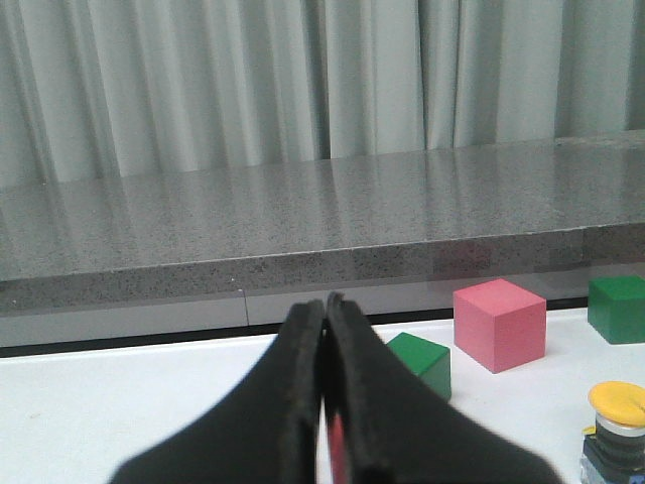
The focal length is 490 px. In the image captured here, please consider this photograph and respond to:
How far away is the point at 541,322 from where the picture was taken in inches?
18.27

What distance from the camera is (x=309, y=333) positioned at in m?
0.104

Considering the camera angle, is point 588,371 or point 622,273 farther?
point 622,273

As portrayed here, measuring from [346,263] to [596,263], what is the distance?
0.271 metres

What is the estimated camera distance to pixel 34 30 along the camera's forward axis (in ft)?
3.567

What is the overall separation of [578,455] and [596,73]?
1046 mm

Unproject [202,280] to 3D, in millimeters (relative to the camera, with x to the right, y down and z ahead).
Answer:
(-135, 68, 552)

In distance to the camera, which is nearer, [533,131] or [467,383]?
[467,383]

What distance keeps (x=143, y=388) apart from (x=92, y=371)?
7.9 centimetres

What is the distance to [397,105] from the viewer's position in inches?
44.73

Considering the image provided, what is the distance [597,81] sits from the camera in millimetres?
1159

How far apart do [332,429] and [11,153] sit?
1.325 metres

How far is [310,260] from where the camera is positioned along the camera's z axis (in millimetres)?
543

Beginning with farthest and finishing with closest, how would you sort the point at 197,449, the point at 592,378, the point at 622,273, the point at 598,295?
the point at 622,273 → the point at 598,295 → the point at 592,378 → the point at 197,449

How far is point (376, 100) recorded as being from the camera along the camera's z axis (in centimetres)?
114.3

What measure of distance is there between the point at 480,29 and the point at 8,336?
3.414 ft

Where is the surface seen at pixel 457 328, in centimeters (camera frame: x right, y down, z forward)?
(13.6, 11.0, 50.3)

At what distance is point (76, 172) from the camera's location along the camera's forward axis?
121.0 cm

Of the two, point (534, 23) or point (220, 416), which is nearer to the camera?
point (220, 416)

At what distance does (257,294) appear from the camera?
0.558m

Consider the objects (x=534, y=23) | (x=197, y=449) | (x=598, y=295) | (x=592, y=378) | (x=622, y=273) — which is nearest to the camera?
(x=197, y=449)

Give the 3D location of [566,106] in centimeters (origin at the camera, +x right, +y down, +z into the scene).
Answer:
(57.7, -26.8, 118.1)

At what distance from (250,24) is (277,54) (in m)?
0.087
